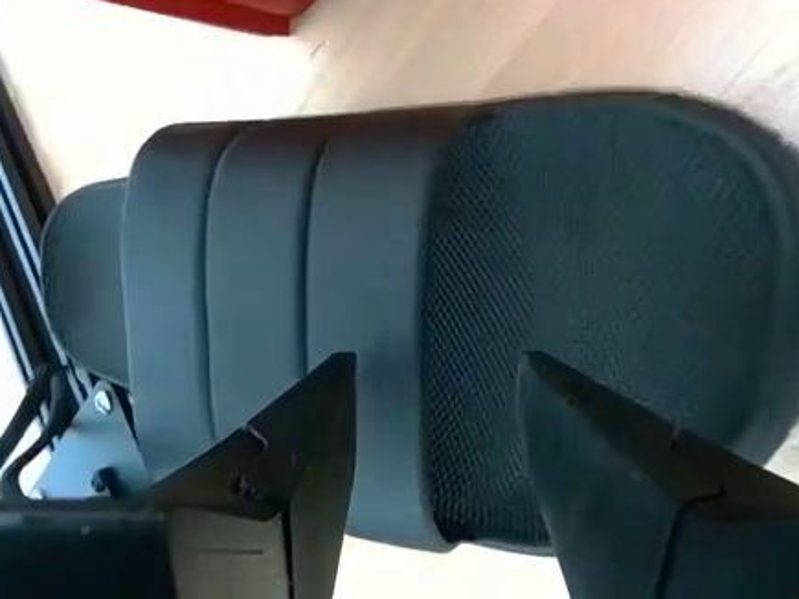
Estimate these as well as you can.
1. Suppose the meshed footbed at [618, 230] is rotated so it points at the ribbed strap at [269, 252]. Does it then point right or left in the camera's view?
left
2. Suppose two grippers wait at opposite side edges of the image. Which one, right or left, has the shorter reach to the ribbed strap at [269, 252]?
left
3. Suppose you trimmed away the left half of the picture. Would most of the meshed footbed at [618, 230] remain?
yes
